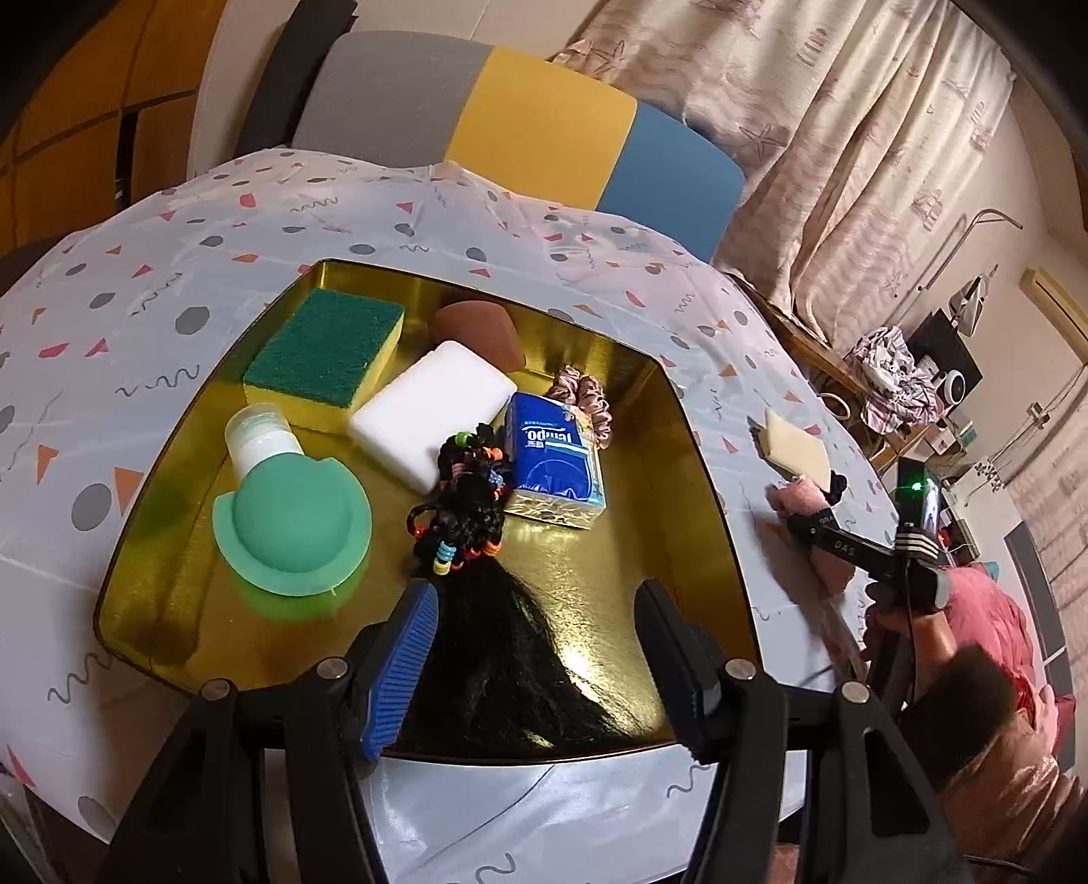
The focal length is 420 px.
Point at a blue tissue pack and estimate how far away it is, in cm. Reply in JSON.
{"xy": [555, 463], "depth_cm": 22.5}
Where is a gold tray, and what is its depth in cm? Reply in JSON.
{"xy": [681, 436], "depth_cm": 27.8}
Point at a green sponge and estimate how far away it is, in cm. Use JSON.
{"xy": [327, 347], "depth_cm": 21.3}
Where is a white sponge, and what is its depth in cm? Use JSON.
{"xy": [436, 409], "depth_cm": 22.5}
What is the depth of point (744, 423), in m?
0.463
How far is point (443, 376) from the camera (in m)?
0.238
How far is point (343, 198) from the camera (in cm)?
42.3
